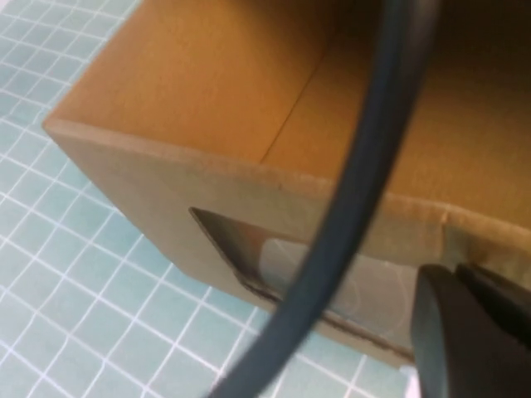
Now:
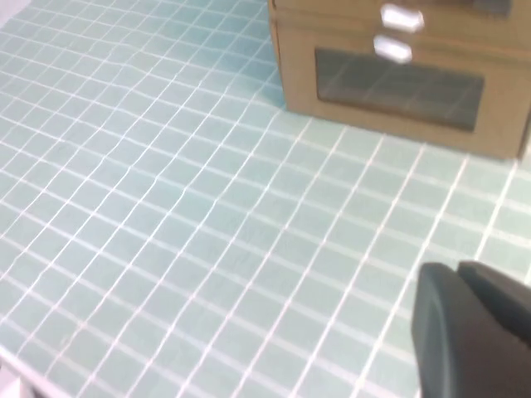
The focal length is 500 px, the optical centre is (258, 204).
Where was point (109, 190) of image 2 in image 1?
out of view
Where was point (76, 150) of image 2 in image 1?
out of view
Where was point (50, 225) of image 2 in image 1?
out of view
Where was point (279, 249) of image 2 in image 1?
out of view
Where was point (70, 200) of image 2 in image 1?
out of view
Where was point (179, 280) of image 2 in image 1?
out of view
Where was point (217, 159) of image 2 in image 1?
out of view
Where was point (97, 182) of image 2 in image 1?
out of view
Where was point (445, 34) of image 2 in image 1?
out of view
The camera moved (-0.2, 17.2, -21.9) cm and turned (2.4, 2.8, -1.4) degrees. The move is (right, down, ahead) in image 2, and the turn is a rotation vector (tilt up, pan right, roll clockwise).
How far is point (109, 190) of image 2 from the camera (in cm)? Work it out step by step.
In image 1: out of view, so can't triangulate
Estimated depth ≈ 49.6 cm
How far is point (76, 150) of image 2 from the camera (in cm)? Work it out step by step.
In image 1: out of view, so can't triangulate
Estimated depth ≈ 54.1 cm
